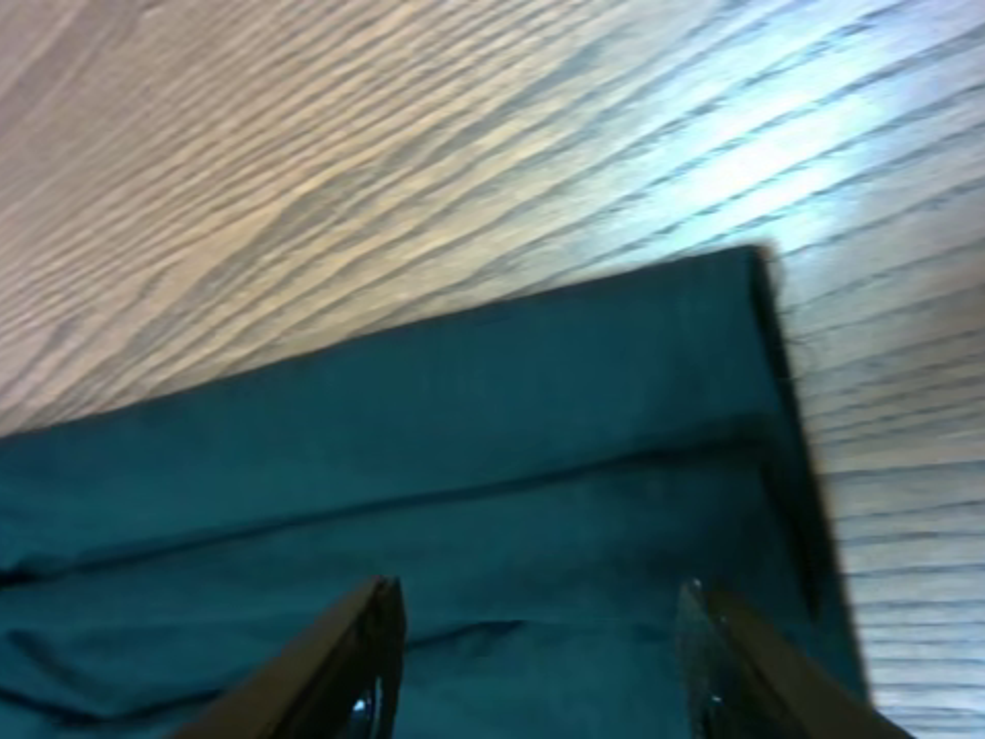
Operator: How far is it, along the gripper's heading, from the fingertips to the dark cloth at <532, 454>? Give it in cm. Roughly is fine. Say it as you would aloud.
Robot: Ten centimetres.
